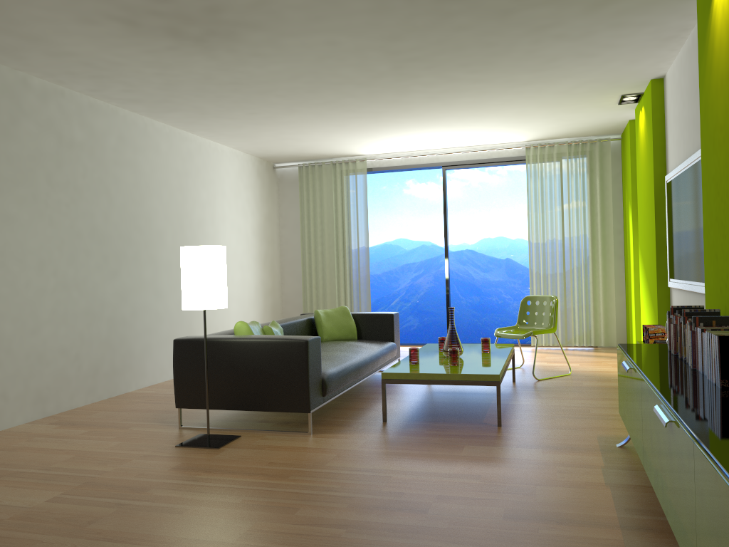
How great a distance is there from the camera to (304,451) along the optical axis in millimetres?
3740

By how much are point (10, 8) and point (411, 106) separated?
3525mm

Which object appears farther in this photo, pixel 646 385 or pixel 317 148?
pixel 317 148

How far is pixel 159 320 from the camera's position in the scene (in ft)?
20.8

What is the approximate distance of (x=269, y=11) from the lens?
12.4ft

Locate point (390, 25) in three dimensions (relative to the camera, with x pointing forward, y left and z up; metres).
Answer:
(4.08, -0.17, 1.60)

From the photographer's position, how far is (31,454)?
3848 mm

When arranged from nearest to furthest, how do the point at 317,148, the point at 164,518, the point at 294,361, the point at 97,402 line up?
the point at 164,518, the point at 294,361, the point at 97,402, the point at 317,148

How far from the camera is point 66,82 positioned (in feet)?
16.6

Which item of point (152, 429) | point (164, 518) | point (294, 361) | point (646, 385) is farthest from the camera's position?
point (152, 429)

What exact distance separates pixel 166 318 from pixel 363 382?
2150mm

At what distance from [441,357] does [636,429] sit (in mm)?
2245

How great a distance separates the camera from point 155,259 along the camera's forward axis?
6.30 metres

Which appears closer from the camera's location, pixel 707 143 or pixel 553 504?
pixel 553 504

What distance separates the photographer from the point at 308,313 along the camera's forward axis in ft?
21.7

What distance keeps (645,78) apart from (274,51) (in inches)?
126

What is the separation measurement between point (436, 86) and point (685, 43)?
1935mm

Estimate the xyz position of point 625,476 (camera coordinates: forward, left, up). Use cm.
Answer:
(312, -129, -100)

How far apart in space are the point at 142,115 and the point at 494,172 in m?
9.74

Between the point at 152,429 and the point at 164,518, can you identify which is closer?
the point at 164,518

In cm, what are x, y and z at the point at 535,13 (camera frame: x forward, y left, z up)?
(395, -107, 163)

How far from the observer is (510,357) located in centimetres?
526

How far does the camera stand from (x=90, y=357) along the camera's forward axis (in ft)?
17.7
